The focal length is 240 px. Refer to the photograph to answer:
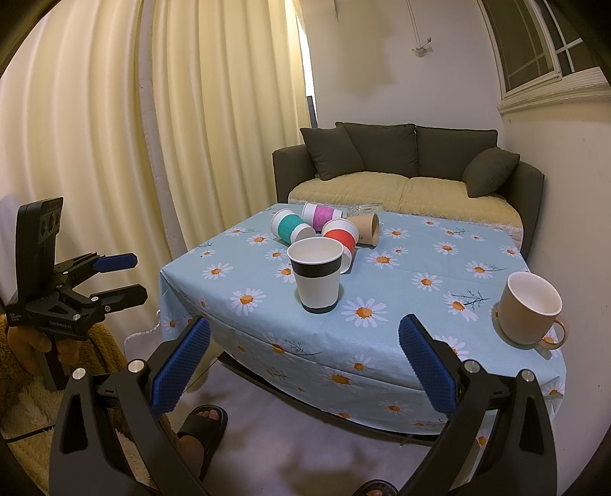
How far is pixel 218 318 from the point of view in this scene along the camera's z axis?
40.5cm

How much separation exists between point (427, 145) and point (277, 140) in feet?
3.142

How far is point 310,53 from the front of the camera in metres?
1.336

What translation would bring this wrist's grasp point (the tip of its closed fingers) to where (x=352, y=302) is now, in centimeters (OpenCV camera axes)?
(7.4, 3.7, 21.3)

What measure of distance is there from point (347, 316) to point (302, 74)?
196.0 centimetres

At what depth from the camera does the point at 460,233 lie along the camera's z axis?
503 mm

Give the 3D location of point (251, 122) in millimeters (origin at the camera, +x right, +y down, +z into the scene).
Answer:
(-295, -759, 1186)

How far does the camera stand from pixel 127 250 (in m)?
0.751

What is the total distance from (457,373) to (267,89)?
162.2cm

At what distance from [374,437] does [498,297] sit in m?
0.460

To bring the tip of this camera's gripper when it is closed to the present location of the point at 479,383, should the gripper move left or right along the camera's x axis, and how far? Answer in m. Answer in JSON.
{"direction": "right", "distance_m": 0.060}

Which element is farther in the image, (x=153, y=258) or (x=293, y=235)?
(x=153, y=258)

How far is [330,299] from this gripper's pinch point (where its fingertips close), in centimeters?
19.3

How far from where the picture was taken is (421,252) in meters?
0.445

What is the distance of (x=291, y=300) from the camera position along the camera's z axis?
36.0 centimetres

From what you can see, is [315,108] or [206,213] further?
[315,108]

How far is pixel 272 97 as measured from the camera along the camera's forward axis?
50.23 inches

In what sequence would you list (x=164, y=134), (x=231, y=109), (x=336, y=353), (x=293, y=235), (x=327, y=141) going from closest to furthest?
(x=336, y=353) → (x=293, y=235) → (x=164, y=134) → (x=231, y=109) → (x=327, y=141)

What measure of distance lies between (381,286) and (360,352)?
135 mm

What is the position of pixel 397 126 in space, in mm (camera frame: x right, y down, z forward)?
(596, -797, 1233)

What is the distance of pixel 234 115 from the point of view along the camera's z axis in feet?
3.539

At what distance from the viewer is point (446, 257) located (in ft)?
1.360

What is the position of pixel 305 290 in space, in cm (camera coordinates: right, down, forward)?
(0.4, 5.0, 31.2)

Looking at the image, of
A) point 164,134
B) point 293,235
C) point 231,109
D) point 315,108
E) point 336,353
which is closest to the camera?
point 336,353

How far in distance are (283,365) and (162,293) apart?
36.1 centimetres

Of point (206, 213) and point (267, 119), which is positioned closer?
point (206, 213)

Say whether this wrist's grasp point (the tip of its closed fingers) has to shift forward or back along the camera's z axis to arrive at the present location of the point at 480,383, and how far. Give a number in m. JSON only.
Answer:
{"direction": "back", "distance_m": 0.076}
